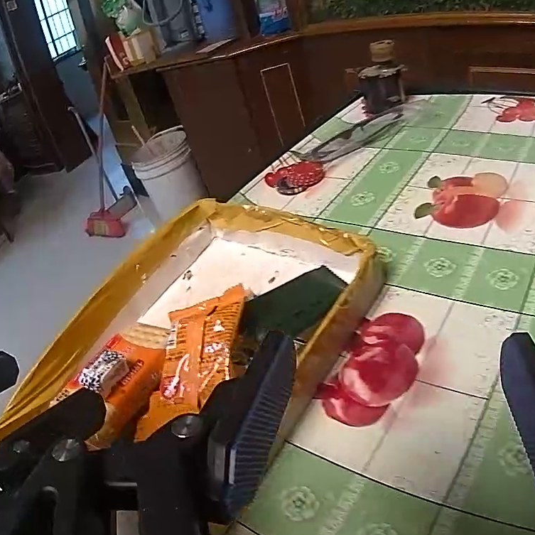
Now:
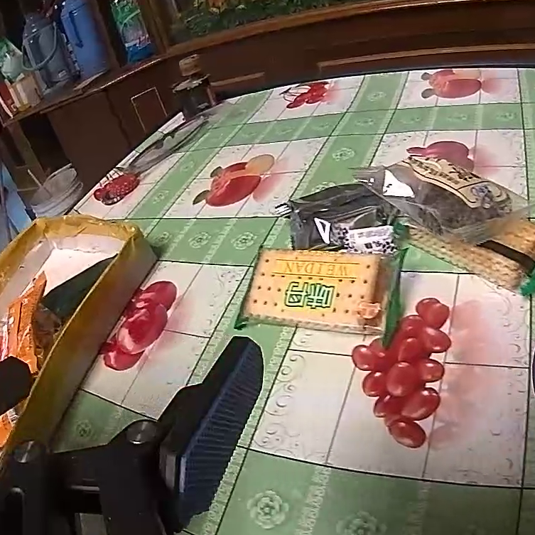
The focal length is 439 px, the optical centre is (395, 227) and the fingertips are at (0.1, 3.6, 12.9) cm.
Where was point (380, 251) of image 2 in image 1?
out of view
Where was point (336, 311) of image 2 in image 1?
out of view
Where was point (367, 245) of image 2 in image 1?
out of view
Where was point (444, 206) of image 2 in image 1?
out of view
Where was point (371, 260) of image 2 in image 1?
out of view
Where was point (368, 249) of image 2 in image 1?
out of view
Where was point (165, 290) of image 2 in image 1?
[407, 327]
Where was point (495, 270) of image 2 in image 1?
out of view
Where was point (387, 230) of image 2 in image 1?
out of view
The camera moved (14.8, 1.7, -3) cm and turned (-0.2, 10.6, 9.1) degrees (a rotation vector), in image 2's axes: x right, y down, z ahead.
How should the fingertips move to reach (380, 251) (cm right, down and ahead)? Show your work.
Match in image 1: out of view, so can't triangulate
Depth ≈ 28.9 cm
Right of the camera = (x − centre x) × depth ÷ focal length = (380 − 395) × 28.9 ÷ 439 = -1.0 cm
Down from the camera = (y − centre y) × depth ÷ focal length = (251 − 227) × 28.9 ÷ 439 = 1.6 cm
From the fingertips = (right, down, depth) − fingertips = (-1.0, 1.6, 28.9) − (0.1, 3.6, 12.9) = (-1.1, -2.0, 16.0) cm
Would the fingertips close on that exact spot? no
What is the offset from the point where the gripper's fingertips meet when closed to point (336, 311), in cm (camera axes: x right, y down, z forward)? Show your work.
Match in image 1: out of view, so can't triangulate
Depth ≈ 24.5 cm
Right of the camera ≈ -3.4 cm
Down from the camera ≈ 4.8 cm
From the fingertips = (right, down, depth) − fingertips = (-3.4, 4.8, 24.5) − (0.1, 3.6, 12.9) = (-3.5, 1.2, 11.6) cm
Would the fingertips close on that exact spot? no
